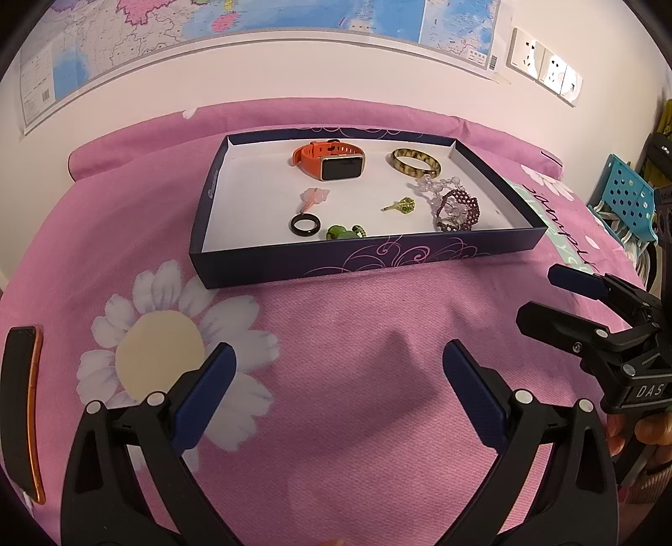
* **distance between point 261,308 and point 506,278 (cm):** 18.6
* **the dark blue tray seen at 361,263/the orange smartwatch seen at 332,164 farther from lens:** orange smartwatch
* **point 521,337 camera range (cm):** 14.6
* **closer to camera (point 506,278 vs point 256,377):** point 256,377
